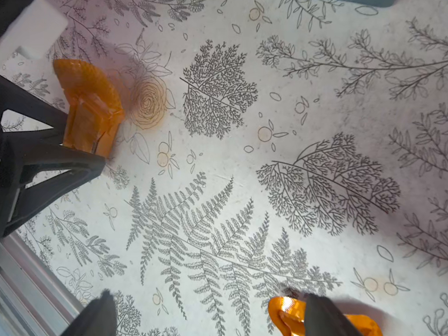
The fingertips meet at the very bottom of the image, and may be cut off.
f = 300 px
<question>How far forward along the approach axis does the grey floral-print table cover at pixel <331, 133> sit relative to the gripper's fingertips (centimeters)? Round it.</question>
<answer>9</answer>
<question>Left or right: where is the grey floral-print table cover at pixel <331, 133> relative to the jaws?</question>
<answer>right</answer>
